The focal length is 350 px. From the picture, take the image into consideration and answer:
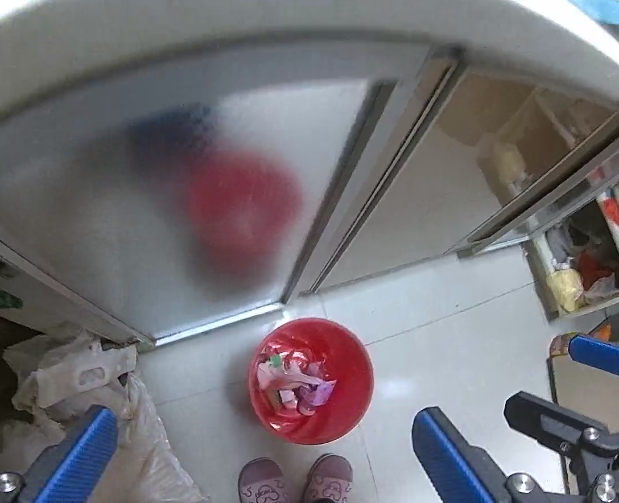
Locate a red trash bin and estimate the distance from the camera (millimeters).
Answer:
(311,380), 688 millimeters

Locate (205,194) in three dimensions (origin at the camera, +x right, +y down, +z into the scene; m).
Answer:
(-0.082, -0.048, 0.267)

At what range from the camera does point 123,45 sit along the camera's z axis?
0.361 ft

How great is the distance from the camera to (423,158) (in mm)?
345

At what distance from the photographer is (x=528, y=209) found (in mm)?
703

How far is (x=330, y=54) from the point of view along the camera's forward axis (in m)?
0.169

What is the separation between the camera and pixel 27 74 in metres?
0.093

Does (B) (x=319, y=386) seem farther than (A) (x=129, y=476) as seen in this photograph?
Yes

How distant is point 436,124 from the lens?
288mm

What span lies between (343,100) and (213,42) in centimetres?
10.7

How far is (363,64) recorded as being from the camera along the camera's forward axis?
0.606 feet

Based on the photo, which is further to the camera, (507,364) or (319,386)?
(507,364)

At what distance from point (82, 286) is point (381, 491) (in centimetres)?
78.9

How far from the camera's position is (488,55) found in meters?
0.205

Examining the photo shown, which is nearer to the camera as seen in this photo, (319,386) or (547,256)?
(319,386)

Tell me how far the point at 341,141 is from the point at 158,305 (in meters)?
0.375

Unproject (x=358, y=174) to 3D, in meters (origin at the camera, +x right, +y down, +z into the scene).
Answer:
(0.046, -0.071, 0.314)

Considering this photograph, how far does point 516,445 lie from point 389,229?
2.757 feet
